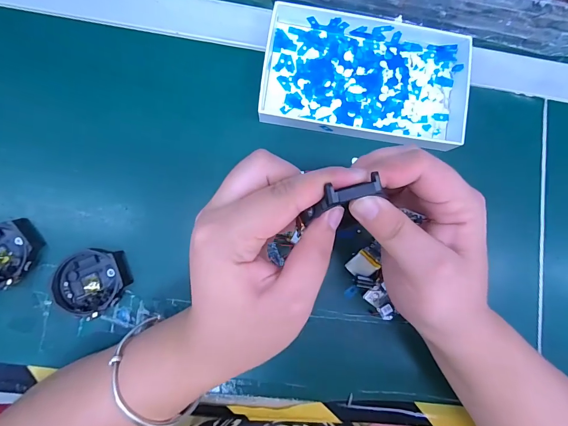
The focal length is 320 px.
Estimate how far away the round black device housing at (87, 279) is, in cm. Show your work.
Opposite edges: (51, 282), (132, 282)
Actual size ≈ 6.3 cm
Size in pixels = 132 − 51 = 81 px
Distance = focal length × actual size / size in pixels = 320 × 6.3 / 81 = 24.9 cm
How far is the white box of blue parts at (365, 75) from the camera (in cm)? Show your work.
Opposite edges: (263, 59), (469, 91)
Actual size ≈ 18.3 cm
Size in pixels = √((469 − 263)² + (91 − 59)²) = 208 px
Distance = focal length × actual size / size in pixels = 320 × 18.3 / 208 = 28.2 cm
